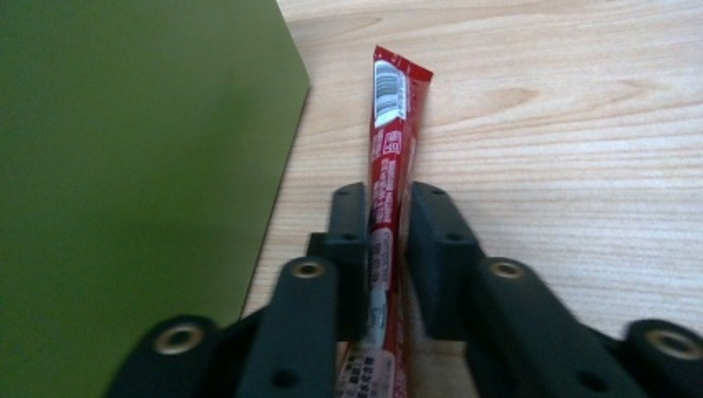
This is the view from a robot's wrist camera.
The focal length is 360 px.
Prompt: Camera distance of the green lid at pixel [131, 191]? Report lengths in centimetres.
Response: 8 cm

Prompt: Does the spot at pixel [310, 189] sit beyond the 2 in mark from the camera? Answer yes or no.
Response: Yes

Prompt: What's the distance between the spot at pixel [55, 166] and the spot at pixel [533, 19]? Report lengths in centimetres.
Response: 18 cm

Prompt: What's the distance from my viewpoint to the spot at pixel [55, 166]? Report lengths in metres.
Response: 0.06 m

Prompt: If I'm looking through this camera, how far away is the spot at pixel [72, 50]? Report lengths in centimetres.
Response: 6 cm

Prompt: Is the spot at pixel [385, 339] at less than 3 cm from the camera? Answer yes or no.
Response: No

